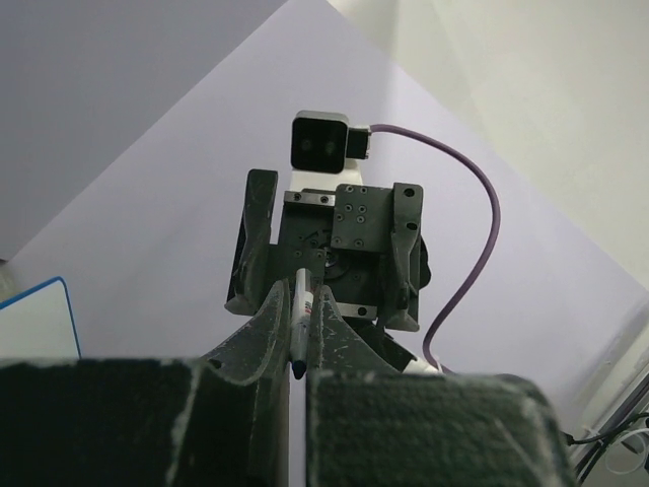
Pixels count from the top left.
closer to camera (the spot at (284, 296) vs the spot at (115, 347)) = The spot at (284, 296).
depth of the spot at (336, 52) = 87.2 centimetres.
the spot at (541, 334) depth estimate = 77.8 centimetres.
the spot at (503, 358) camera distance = 77.0 centimetres.
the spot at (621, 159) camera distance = 87.6 centimetres.
